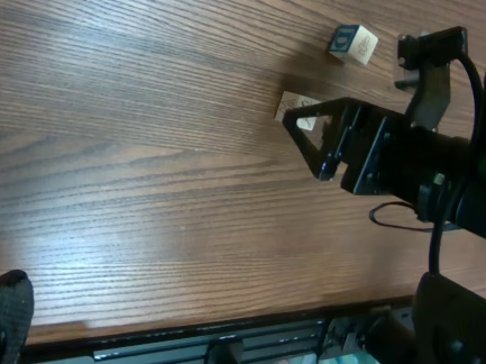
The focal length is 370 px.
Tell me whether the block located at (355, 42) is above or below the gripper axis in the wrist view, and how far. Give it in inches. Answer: Up: 0.8 inches
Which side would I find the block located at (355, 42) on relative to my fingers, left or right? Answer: Right
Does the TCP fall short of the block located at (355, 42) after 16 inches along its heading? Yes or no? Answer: No
